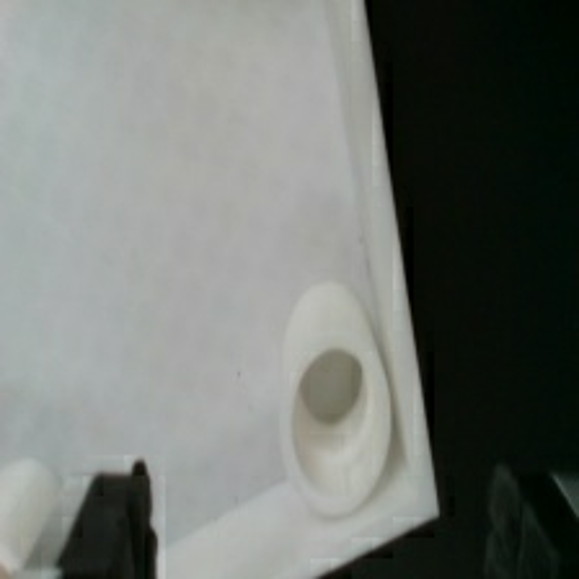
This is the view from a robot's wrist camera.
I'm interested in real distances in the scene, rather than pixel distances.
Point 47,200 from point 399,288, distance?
About 11.6 cm, straight-line.
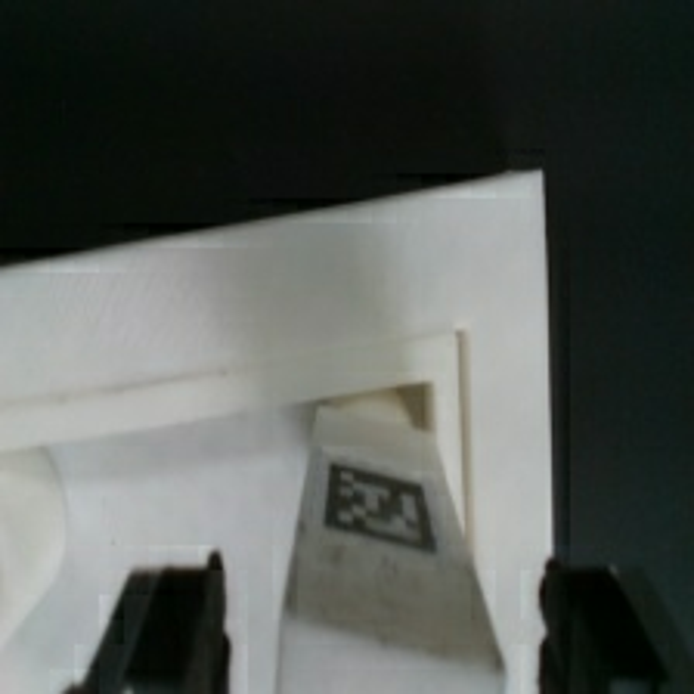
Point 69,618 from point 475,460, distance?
About 13.5 cm, straight-line.
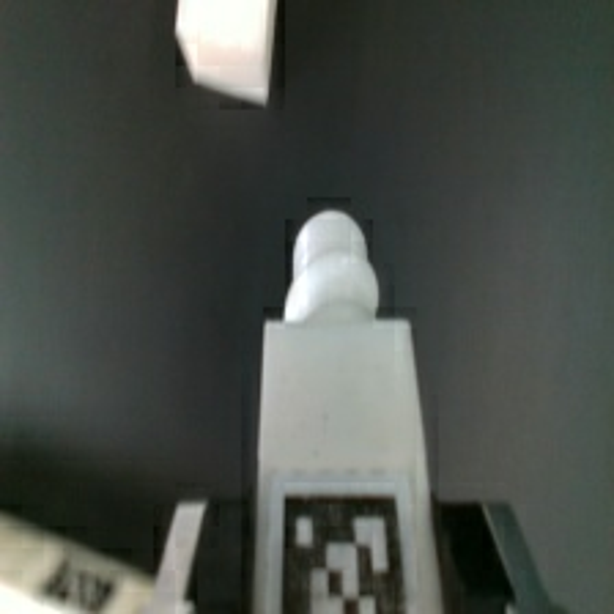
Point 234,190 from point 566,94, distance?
About 14.6 cm, straight-line.
